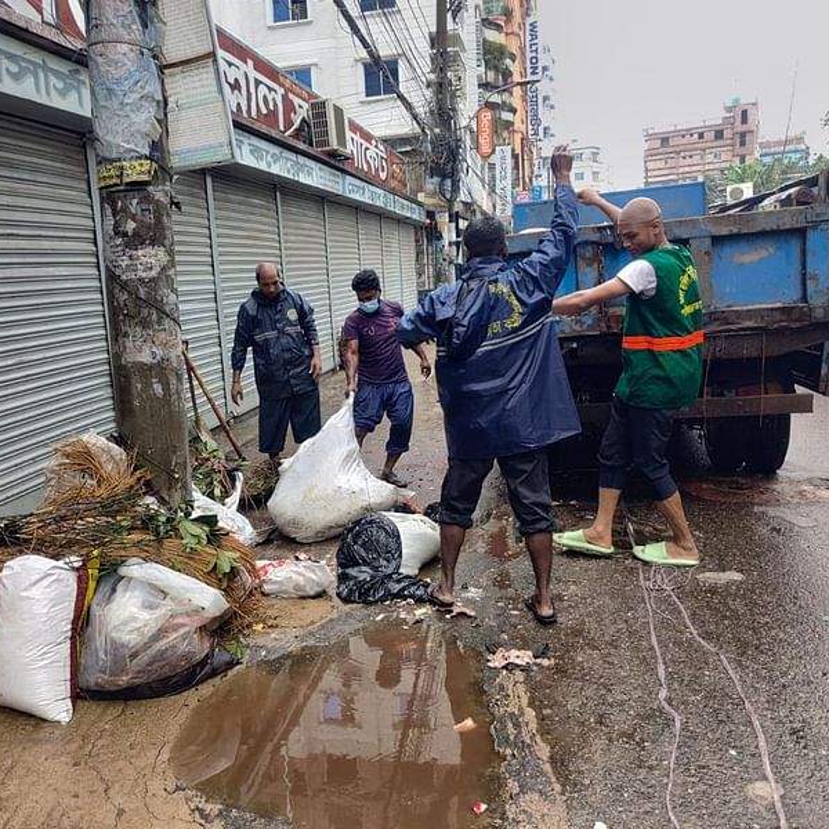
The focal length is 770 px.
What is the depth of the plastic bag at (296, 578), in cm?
396.7
